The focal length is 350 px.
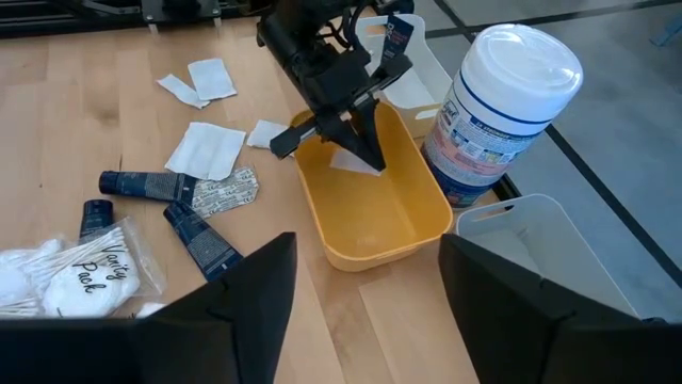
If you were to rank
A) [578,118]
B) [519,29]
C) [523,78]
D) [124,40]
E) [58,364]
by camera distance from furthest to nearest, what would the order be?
[578,118] > [124,40] > [519,29] > [523,78] > [58,364]

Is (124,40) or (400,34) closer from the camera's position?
(400,34)

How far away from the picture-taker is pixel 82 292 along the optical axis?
33.1 centimetres

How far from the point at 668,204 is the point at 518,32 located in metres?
1.930

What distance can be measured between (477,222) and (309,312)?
0.223 meters

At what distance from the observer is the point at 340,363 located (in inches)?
14.05

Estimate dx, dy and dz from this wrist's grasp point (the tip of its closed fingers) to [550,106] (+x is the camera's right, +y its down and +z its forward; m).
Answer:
(0.177, -0.093, 0.197)

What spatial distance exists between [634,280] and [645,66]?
164.1 cm

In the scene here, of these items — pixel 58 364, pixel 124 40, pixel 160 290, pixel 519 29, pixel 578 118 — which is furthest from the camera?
pixel 578 118

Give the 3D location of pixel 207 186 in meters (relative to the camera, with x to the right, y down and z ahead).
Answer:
(-0.169, -0.004, 0.443)

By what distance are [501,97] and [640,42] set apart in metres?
3.013

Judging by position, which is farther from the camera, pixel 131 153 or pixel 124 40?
pixel 124 40

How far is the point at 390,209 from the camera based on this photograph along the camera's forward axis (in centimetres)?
45.7

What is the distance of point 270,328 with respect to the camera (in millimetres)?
79

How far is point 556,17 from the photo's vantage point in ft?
8.009

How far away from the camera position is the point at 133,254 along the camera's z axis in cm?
37.0

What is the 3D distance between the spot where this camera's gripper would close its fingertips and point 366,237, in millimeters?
326

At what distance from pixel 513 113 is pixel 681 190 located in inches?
81.51

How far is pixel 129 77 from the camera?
52.7cm

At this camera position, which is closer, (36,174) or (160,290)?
(160,290)

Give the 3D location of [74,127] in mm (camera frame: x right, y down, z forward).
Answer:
(-361, -84, 467)

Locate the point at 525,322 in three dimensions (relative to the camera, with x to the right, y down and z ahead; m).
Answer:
(0.036, 0.025, 0.066)

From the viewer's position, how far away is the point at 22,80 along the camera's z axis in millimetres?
498

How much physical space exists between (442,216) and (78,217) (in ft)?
1.382

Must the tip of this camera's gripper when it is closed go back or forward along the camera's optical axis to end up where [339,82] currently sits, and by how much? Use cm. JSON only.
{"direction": "forward", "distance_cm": 24.1}

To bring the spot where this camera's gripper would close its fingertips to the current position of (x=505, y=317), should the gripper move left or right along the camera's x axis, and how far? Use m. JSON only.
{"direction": "right", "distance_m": 0.024}

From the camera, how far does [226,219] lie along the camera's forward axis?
0.425m
